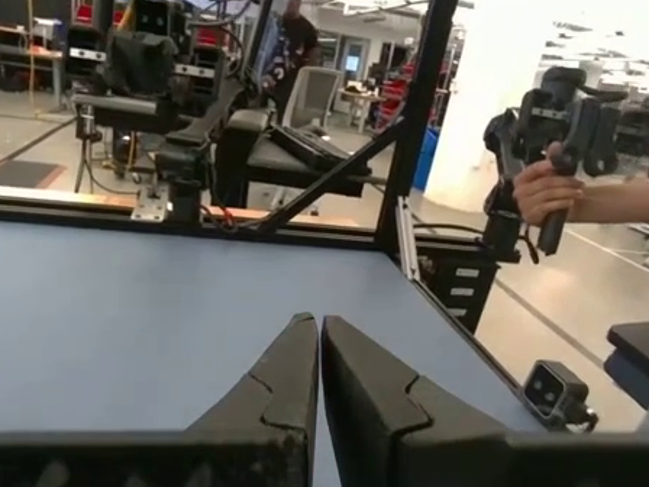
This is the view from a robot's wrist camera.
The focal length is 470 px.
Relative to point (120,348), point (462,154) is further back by 371 centimetres.
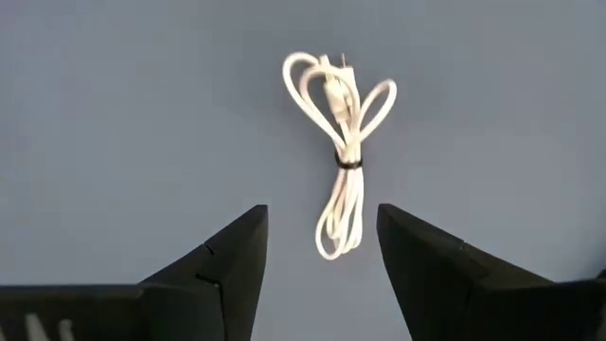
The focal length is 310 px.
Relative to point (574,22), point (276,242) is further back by 7 centimetres.
